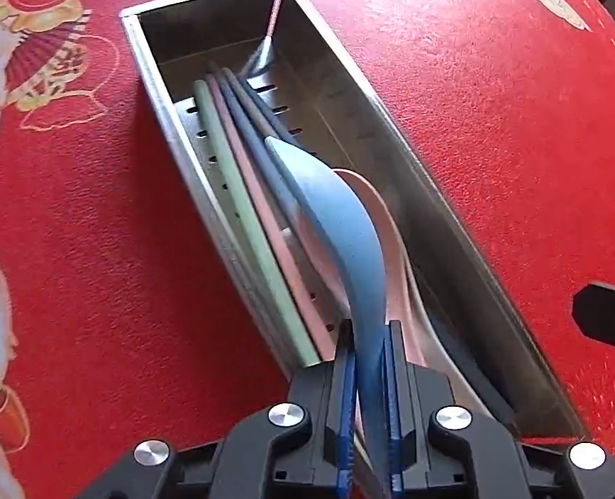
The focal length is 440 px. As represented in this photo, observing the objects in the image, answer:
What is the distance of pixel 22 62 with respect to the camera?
0.201 metres

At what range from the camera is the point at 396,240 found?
0.572 ft

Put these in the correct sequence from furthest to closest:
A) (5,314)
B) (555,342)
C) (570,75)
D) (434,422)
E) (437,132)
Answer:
(570,75)
(437,132)
(555,342)
(5,314)
(434,422)

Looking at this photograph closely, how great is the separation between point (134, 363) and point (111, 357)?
0.010m

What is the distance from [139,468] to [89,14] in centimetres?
26.4

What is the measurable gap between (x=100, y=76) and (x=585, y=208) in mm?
318

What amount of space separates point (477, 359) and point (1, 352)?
220 mm

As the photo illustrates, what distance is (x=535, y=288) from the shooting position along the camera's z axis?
223 millimetres

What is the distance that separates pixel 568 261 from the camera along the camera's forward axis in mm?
236

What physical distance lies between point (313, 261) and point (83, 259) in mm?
103

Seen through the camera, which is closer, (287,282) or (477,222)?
(287,282)

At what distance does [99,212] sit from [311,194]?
4.95 inches

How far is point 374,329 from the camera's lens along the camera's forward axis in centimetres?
10.7

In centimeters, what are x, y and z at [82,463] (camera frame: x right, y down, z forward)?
(-9.5, 8.8, 14.8)

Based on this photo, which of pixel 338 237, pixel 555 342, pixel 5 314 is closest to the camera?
pixel 338 237

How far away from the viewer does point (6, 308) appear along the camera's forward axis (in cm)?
16.1

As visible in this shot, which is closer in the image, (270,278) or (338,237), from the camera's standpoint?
(338,237)

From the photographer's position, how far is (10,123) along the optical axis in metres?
0.188

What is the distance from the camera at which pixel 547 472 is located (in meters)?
0.067

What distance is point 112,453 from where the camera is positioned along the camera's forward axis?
0.501 ft

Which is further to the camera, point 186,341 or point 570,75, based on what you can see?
point 570,75

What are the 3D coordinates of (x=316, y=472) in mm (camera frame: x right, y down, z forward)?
(0, 40, 72)

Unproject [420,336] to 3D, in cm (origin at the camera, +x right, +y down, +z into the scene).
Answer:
(4.7, 3.7, 17.9)
